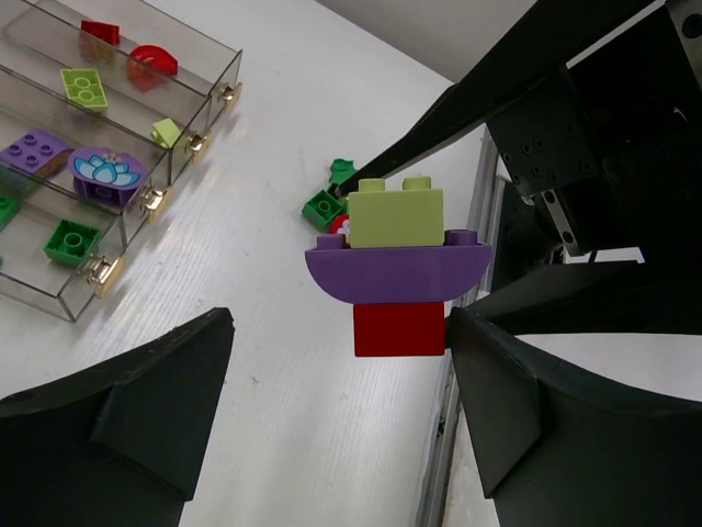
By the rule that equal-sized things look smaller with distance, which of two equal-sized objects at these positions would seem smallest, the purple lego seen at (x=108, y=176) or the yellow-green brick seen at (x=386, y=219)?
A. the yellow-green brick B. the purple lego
B
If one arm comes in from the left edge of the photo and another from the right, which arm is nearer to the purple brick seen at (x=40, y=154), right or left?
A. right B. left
B
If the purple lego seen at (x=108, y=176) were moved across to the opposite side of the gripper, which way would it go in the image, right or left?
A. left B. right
B
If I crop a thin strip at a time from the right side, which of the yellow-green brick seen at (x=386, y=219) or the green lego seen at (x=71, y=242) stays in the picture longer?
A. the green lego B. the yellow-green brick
A
